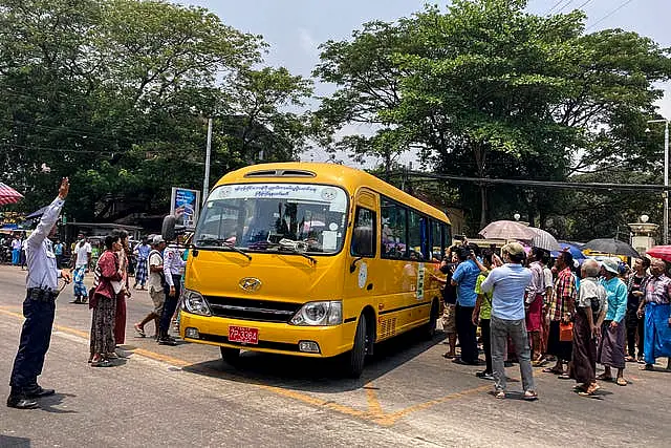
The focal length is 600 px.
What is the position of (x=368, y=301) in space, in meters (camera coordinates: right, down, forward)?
(0.44, 1.04, 8.05)

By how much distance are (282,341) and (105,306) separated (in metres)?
2.64

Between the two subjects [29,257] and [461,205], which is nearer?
[29,257]

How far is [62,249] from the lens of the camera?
31.0 metres

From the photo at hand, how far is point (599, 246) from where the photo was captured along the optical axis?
17250 millimetres

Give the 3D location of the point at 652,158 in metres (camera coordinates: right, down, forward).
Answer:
(17.44, -3.57, 32.94)

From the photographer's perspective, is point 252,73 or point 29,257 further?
point 252,73

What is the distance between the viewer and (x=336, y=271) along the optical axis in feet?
23.1

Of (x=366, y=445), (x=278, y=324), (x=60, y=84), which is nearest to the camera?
(x=366, y=445)

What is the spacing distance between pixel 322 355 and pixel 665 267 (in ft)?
22.0

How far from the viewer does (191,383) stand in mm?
6988

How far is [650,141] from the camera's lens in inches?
1270

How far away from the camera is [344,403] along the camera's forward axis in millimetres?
6473

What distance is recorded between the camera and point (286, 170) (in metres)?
7.97

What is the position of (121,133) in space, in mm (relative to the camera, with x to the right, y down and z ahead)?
(-12092, -5085, 33781)

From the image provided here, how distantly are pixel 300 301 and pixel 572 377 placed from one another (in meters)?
4.68

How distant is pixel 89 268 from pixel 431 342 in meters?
20.6

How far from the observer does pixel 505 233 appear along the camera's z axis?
17625mm

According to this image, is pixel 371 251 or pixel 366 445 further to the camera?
pixel 371 251

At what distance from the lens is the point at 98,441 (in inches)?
192

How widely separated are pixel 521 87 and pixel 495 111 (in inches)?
86.3

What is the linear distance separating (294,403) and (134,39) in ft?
106

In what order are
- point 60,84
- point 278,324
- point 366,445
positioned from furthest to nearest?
point 60,84 → point 278,324 → point 366,445
